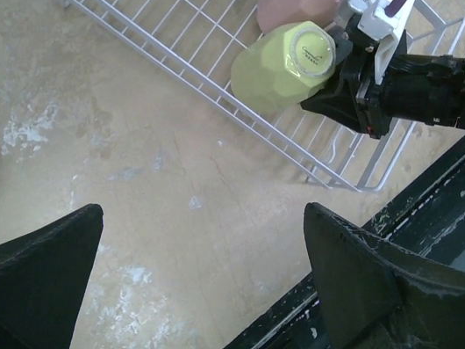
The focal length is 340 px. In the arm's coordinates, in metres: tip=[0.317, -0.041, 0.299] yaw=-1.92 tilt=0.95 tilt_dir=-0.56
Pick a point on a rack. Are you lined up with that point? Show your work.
Rack: at (176, 3)
Going straight down, the gripper lands at: (147, 195)
Error right in the image ≈ 0.032 m
Error up in the image ≈ 0.247 m
Image right, in the arm's axes = (cos(yaw), sin(yaw)) = (cos(-1.92), sin(-1.92)) = (-0.342, -0.940)
Image up, in the arm's axes = (-sin(yaw), cos(yaw)) = (0.940, -0.342)
Move = error right × image right + error up × image up = 0.032 × (-0.342, -0.940) + 0.247 × (0.940, -0.342) = (0.221, -0.115) m
New position = tip + move = (0.317, -0.041) + (0.221, -0.115) = (0.538, -0.156) m
Distance to move = √(0.221² + (-0.115)²) = 0.249 m
Lined up (within 0.02 m)? 0.249 ≥ 0.02, so no
